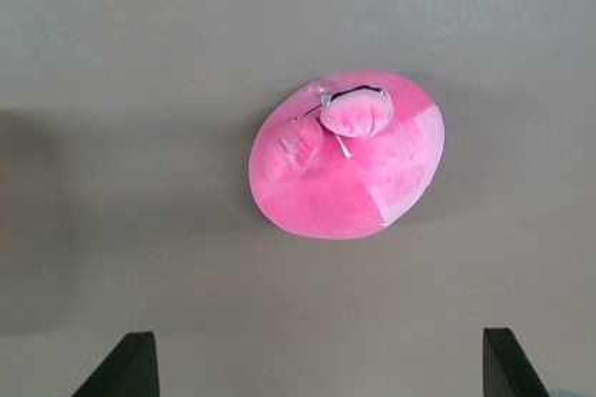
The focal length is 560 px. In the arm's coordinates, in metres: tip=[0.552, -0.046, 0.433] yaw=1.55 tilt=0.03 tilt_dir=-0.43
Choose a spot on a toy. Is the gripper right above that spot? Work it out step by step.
Toy: pixel (346, 154)
Spot straight below the gripper: (345, 162)
Gap right in the picture ≈ 0.001 m
Gap up in the picture ≈ 0.006 m
Picture right, in the arm's axes = (cos(yaw), sin(yaw)) = (cos(1.55), sin(1.55)) = (0.021, 1.000)
Picture up, in the arm's axes = (-sin(yaw), cos(yaw)) = (-1.000, 0.021)
Move = gap right × picture right + gap up × picture up = 0.001 × (0.021, 1.000) + 0.006 × (-1.000, 0.021) = (-0.006, 0.001) m
Target = tip + move = (0.552, -0.046) + (-0.006, 0.001) = (0.546, -0.045) m
Distance to move = √((-0.006)² + 0.001²) = 0.006 m
Lined up (within 0.02 m)? 0.006 < 0.02, so yes
